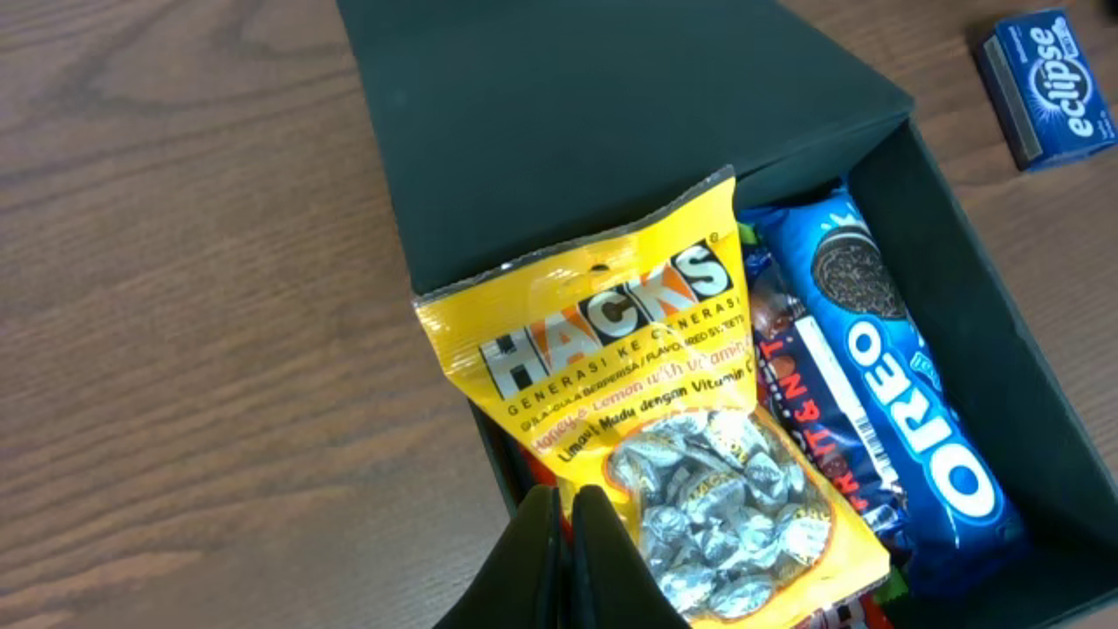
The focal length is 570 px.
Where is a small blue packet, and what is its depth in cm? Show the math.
Location: (965, 532)
Edges: (784, 208), (979, 579)
Size in the image = √((979 − 784)² + (579 − 208)²) = 419 px
Actual size ≈ 16.7 cm
Depth = focal length × actual size ÷ size in the image = 570 × 16.7 ÷ 419 = 22.7 cm
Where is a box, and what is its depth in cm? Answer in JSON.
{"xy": [561, 107], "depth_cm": 24.3}
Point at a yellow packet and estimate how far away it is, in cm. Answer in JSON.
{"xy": [591, 339], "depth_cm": 18.9}
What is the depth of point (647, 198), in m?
0.206
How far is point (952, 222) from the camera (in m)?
0.212
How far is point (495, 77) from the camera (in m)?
0.266
